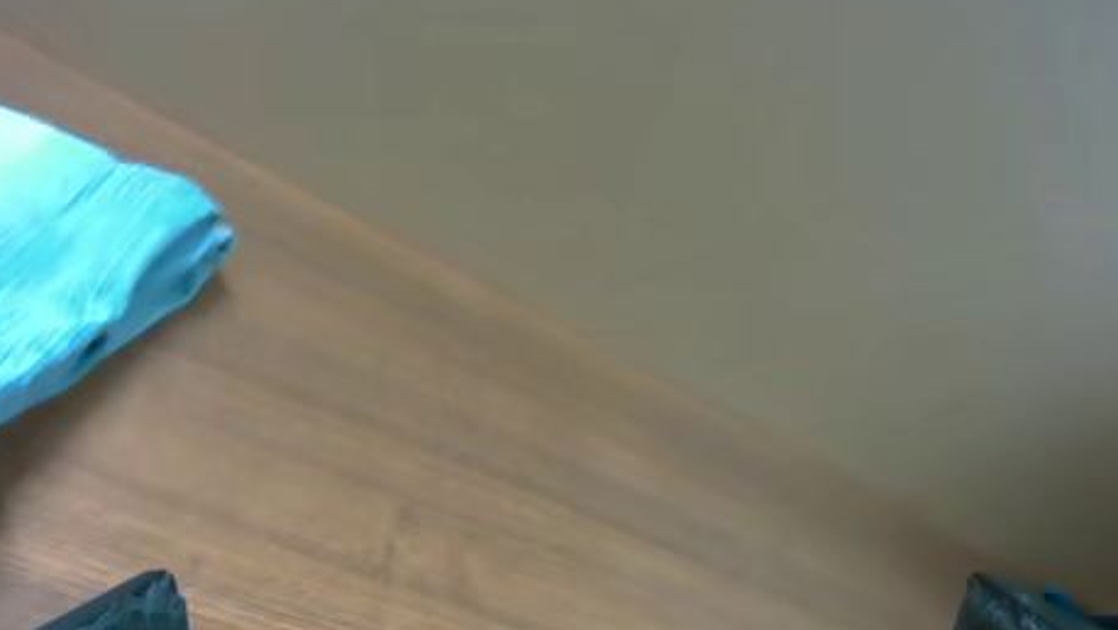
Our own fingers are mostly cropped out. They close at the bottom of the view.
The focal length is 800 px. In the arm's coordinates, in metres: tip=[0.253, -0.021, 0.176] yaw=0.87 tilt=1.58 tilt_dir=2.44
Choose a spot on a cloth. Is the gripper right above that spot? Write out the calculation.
Cloth: pixel (3, 247)
Where the gripper would land: below the image
Offset right in the image ~ -0.174 m
Offset up in the image ~ 0.233 m
Image right, in the arm's axes = (cos(yaw), sin(yaw)) = (cos(0.87), sin(0.87)) = (0.645, 0.764)
Image up, in the arm's axes = (-sin(yaw), cos(yaw)) = (-0.764, 0.645)
Move = offset right * image right + offset up * image up = -0.174 * (0.645, 0.764) + 0.233 * (-0.764, 0.645) = (-0.290, 0.017) m
Target = tip + move = (0.253, -0.021) + (-0.290, 0.017) = (-0.037, -0.004) m
Length of the move = sqrt((-0.290)**2 + 0.017**2) = 0.290 m
Lined up (within 0.02 m)? 0.290 >= 0.02, so no
